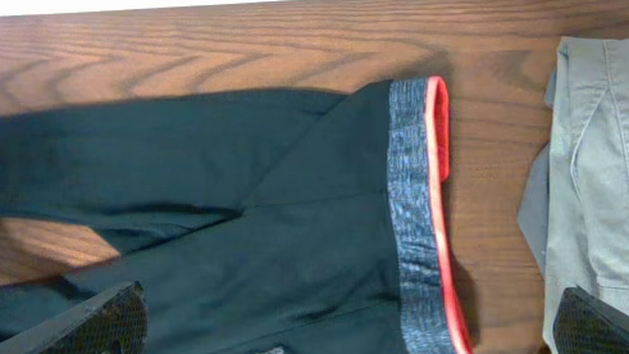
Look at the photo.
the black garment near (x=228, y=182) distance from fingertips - 37 centimeters.
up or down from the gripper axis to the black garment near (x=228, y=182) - Down.
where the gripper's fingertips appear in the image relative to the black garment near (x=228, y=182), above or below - Below.
